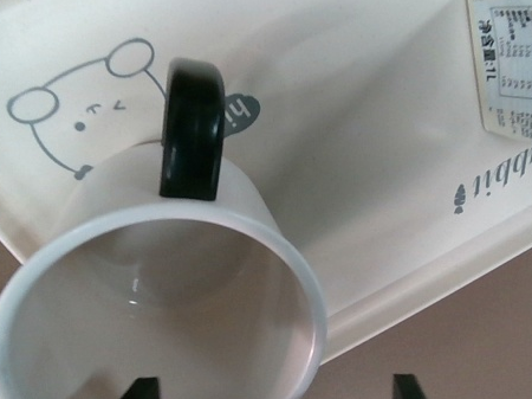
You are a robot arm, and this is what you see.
Query: Given the gripper's current pointing direction, how far ahead of the fingertips is the tray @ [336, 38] in m? No need to be exact.
Result: 0.04 m
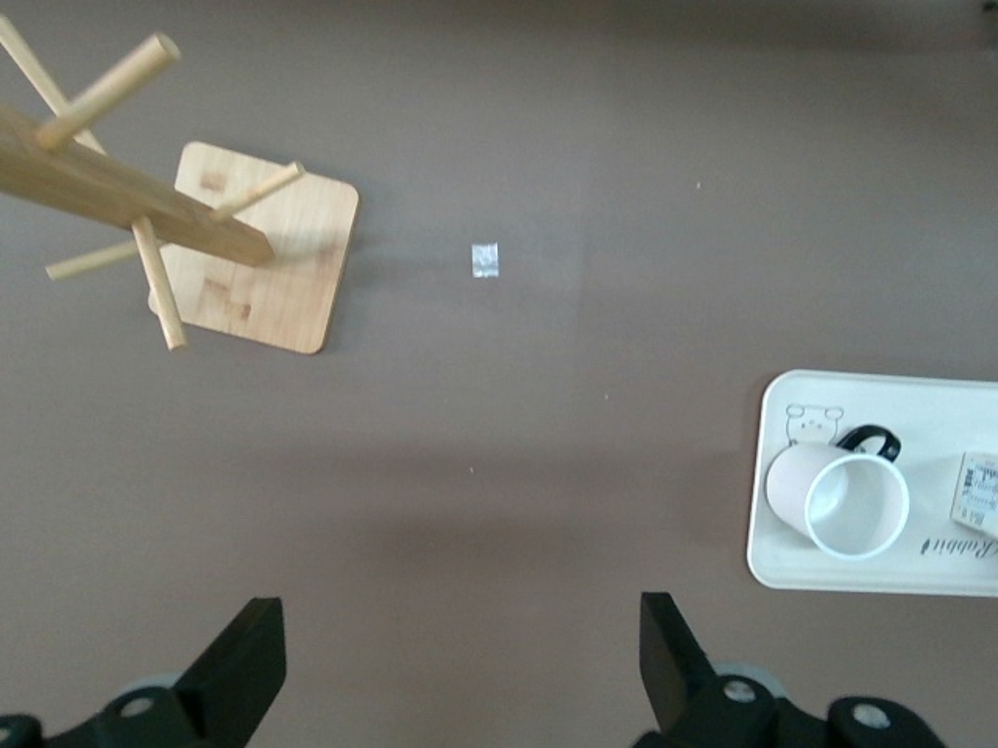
Query: Given the gripper's current pointing direction, how far ahead of the fingertips is the wooden peg @ [158, 53] in m? No need to be exact.
Result: 0.08 m
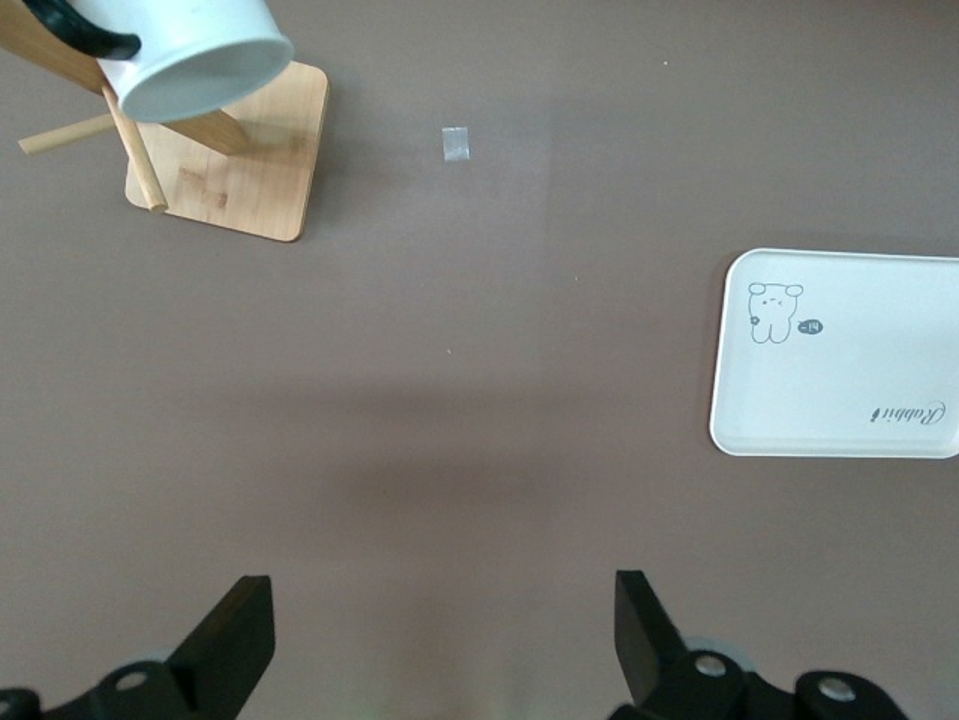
Query: Given the gripper's current pointing direction, how far ahead of the fingertips is the cup in m? No need to be exact.
Result: 0.12 m
